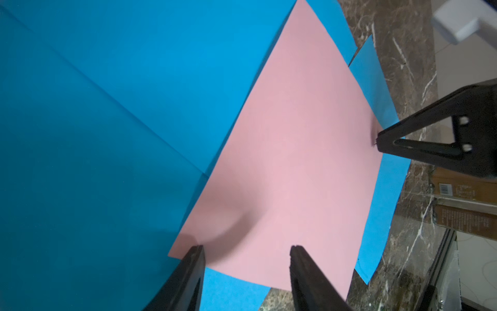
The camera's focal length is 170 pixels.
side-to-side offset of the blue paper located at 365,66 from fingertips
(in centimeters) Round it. right by 13 cm
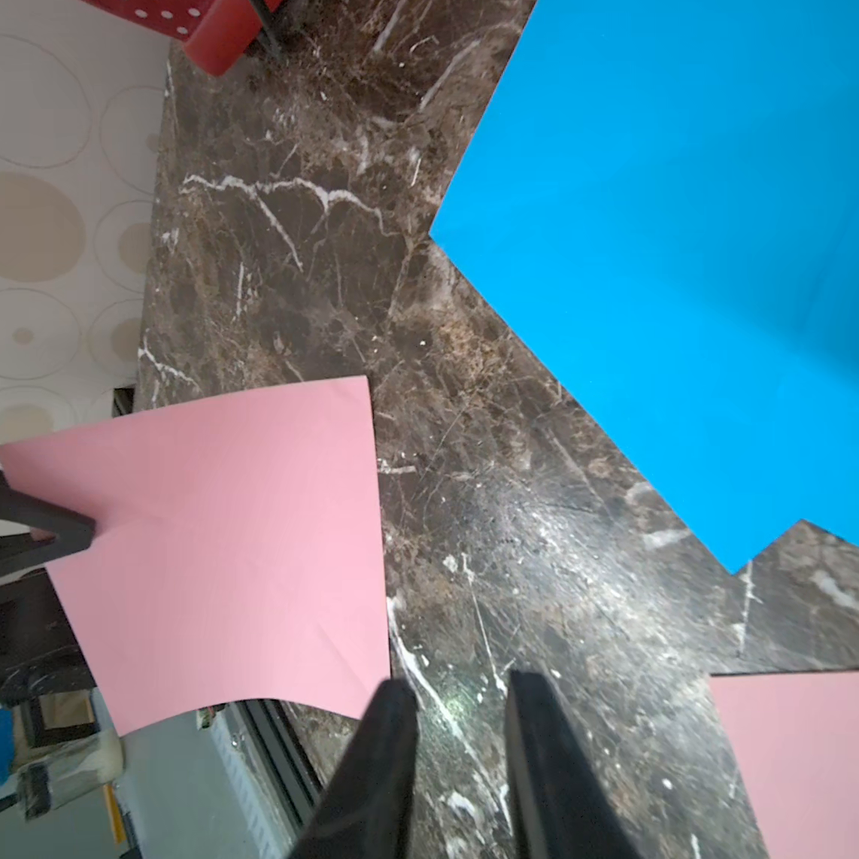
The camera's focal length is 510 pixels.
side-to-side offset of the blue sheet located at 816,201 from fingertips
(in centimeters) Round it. right by 10 cm
